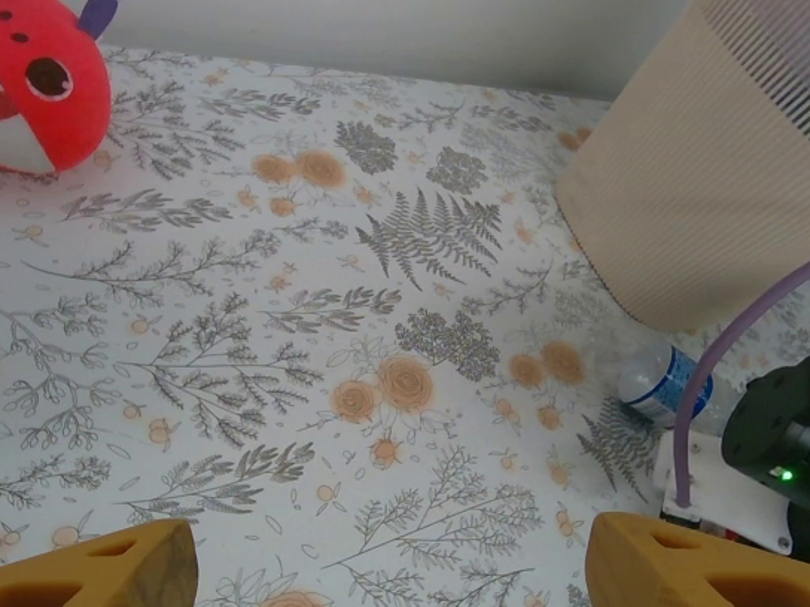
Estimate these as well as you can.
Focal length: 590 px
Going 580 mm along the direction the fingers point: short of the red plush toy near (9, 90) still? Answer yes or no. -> no
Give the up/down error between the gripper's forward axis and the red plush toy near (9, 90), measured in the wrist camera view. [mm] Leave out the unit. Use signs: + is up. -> 54
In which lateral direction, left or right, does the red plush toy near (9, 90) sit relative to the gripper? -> left
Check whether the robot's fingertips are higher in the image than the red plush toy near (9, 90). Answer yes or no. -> no
